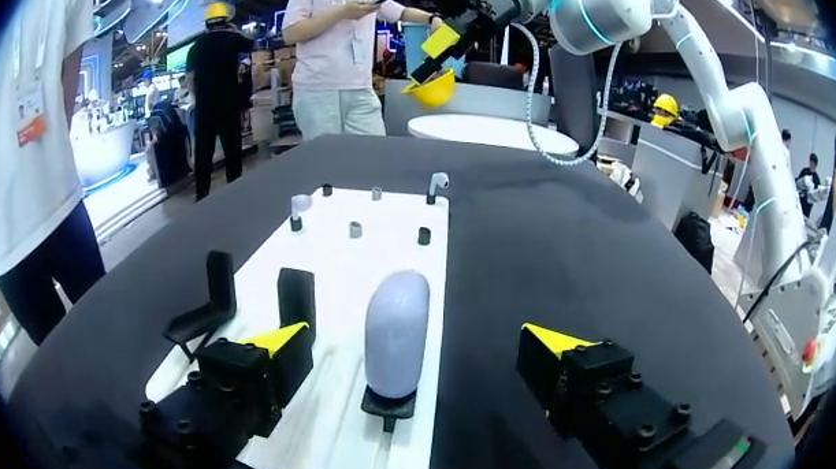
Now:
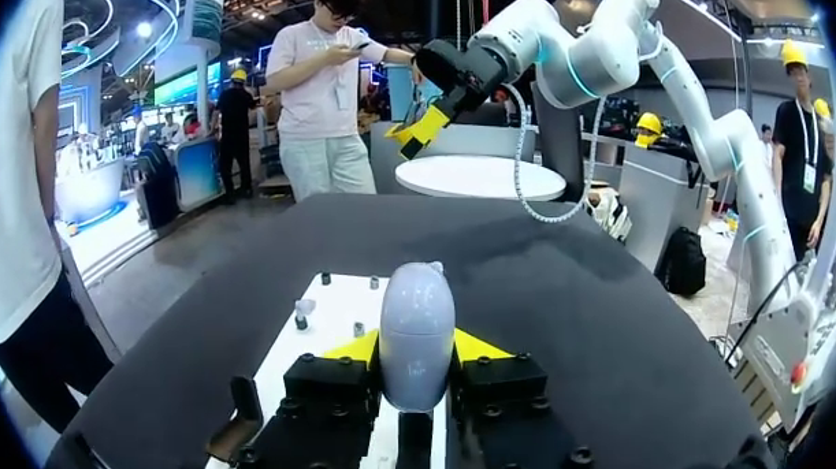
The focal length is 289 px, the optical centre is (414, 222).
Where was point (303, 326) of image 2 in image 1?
[297, 226]
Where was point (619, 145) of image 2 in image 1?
[634, 124]
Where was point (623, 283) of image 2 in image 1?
[635, 226]
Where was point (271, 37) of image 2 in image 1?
[286, 1]
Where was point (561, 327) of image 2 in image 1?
[572, 250]
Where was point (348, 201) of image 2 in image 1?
[356, 139]
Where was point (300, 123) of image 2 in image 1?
[314, 75]
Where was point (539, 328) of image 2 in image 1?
[549, 249]
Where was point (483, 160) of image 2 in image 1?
[497, 121]
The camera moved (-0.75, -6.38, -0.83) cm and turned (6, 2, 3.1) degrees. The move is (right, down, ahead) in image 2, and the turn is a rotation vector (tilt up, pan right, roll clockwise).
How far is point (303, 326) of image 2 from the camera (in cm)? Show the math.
In image 1: (297, 226)
Lens distortion: too large to triangulate
Depth ≈ 25.0 cm
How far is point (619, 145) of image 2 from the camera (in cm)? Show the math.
In image 1: (634, 124)
Lens distortion: too large to triangulate
Depth ≈ 207.3 cm
